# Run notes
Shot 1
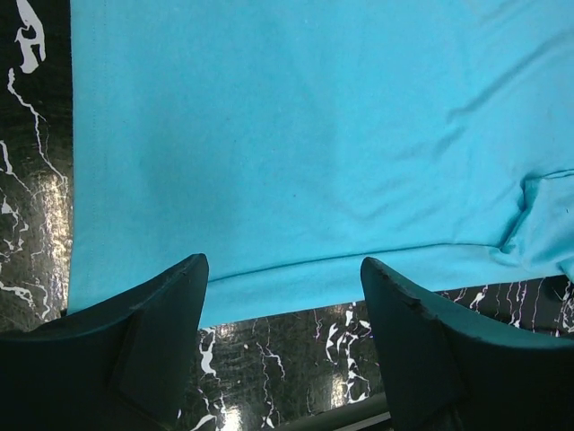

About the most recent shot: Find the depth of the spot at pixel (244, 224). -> Roughly 254 mm.
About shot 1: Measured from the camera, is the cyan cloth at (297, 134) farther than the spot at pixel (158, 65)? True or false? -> True.
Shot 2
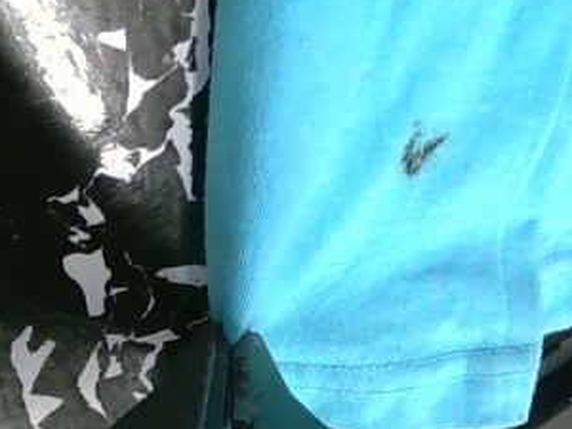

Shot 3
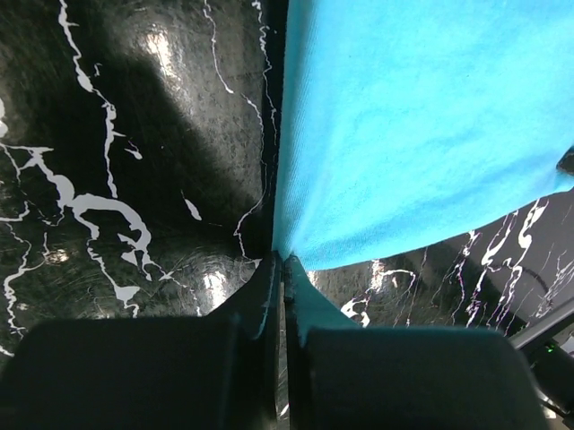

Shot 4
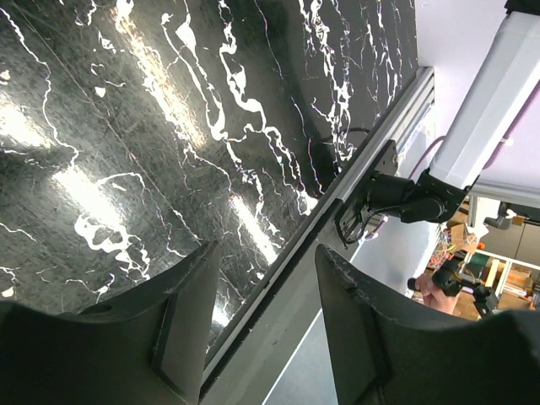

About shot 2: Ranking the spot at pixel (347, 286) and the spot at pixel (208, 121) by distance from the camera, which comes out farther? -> Looks like the spot at pixel (347, 286).
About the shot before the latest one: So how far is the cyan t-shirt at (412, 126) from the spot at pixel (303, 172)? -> That's roughly 51 mm.
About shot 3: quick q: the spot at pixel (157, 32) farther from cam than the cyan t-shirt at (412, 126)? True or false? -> False.
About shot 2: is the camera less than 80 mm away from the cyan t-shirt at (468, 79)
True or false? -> False.
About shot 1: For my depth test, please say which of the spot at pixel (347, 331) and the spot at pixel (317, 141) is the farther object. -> I'd go with the spot at pixel (347, 331).
